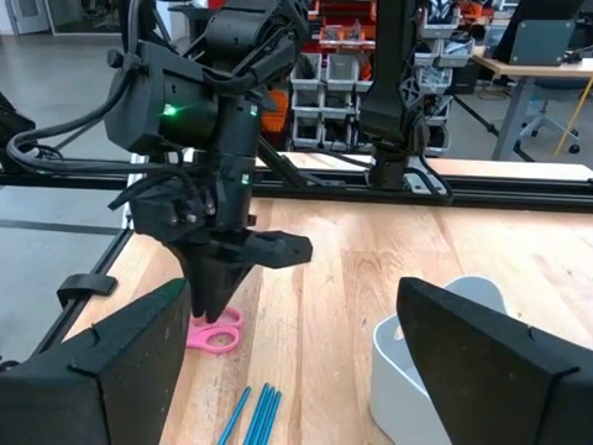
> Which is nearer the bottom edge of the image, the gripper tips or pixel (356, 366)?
pixel (356, 366)
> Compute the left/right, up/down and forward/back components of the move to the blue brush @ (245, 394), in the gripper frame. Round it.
left 0.02m / down 0.19m / forward 0.17m
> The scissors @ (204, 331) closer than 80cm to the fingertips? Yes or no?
yes
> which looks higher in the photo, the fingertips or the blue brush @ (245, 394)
the fingertips
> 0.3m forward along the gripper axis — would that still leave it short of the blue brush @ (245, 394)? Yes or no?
no
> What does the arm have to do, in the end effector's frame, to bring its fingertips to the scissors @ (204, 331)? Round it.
left 0.06m / down 0.18m / forward 0.24m
